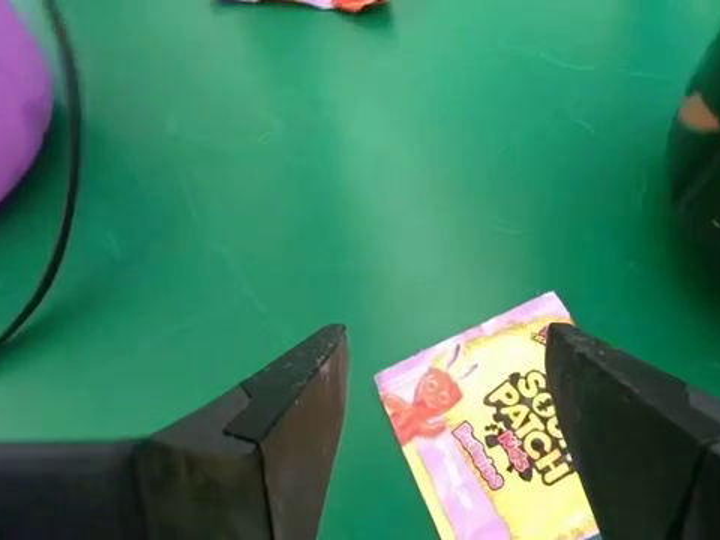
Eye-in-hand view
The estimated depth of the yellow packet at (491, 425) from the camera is 17.6 cm.
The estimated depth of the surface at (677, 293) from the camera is 19.1 cm.
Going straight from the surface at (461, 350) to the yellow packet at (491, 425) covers 3.0 cm.
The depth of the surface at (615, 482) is 7.6 cm.
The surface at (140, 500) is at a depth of 3.8 cm.
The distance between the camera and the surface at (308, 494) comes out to 7.8 cm.
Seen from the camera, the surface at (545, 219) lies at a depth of 21.2 cm.
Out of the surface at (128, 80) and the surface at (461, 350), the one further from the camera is the surface at (128, 80).
